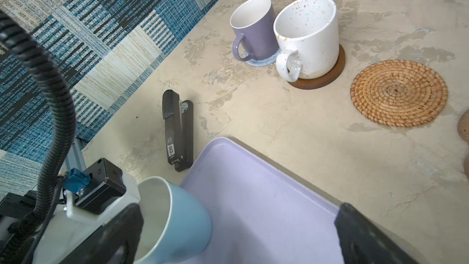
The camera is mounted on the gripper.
Q1. depth from camera for the rattan coaster located at x=398, y=92
(A) 278 millimeters
(B) 479 millimeters
A1. A

Q2. How far back from the lens is the grey-blue coaster located at x=263, y=62?
(A) 203 millimeters
(B) 428 millimeters
A2. B

Q3. Which of the black stapler and the wooden coaster located at x=314, y=83 is at the front, depth-wise?
(A) the black stapler
(B) the wooden coaster
A3. B

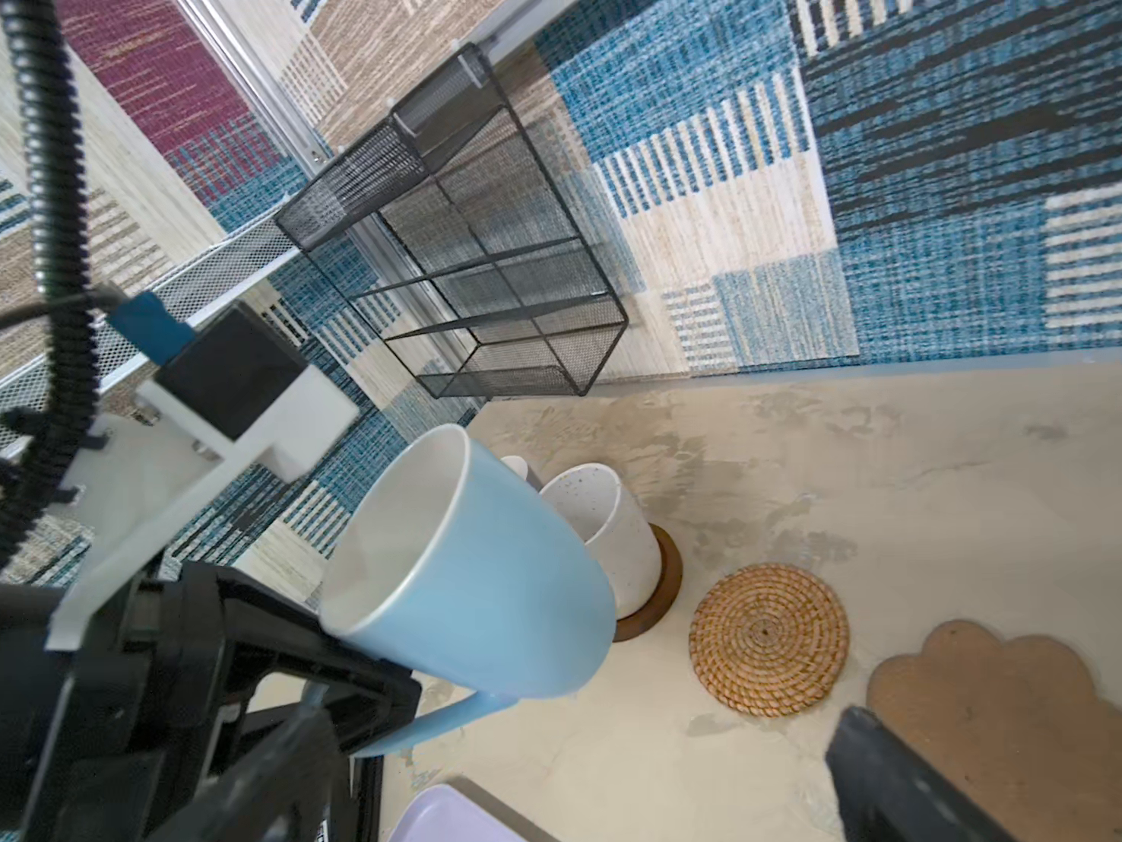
Q4. depth from camera for the rattan coaster located at x=770, y=625
(A) 362 millimeters
(B) 82 millimeters
(C) 134 millimeters
(D) 220 millimeters
A4. A

Q5. How far back from the lens is the wooden coaster located at x=633, y=625?
(A) 208 millimeters
(B) 1640 millimeters
(C) 823 millimeters
(D) 413 millimeters
A5. D

